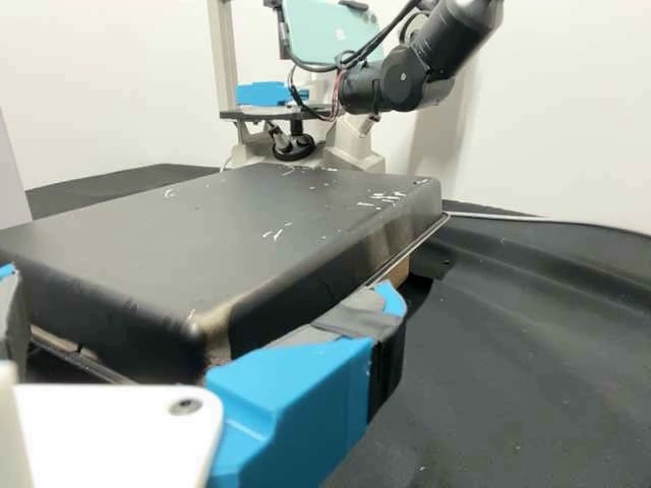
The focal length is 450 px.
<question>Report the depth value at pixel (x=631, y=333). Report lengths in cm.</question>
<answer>39.4</answer>
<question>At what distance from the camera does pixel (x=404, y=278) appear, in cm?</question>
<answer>50.0</answer>
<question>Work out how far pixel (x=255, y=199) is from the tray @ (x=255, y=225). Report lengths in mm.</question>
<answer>80</answer>
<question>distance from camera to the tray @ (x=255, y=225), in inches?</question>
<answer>13.9</answer>
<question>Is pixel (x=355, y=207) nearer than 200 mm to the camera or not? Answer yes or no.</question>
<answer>no</answer>
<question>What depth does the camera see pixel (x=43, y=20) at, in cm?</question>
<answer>104.2</answer>
